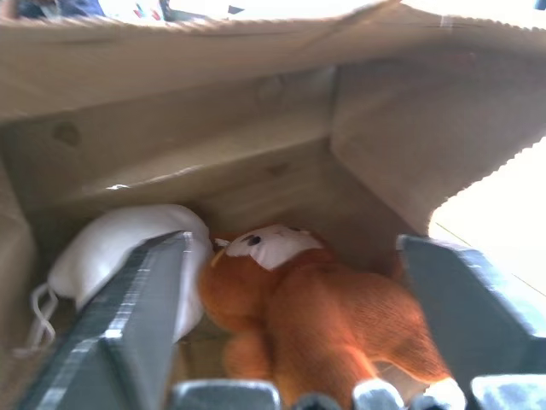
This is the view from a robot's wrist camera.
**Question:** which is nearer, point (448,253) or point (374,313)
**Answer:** point (448,253)

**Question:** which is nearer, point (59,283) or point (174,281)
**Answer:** point (174,281)

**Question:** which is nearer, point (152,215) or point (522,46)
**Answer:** point (522,46)

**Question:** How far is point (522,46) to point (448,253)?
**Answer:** 0.072 m

